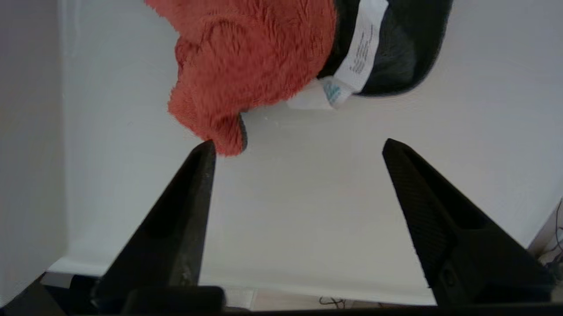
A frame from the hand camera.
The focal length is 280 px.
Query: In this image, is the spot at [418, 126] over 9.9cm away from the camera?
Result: yes
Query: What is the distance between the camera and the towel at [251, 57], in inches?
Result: about 4.4in
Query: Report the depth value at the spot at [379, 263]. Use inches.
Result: about 9.5in
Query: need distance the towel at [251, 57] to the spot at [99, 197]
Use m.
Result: about 0.161m
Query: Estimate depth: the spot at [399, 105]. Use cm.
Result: about 18.3cm
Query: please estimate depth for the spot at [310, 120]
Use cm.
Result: about 18.4cm
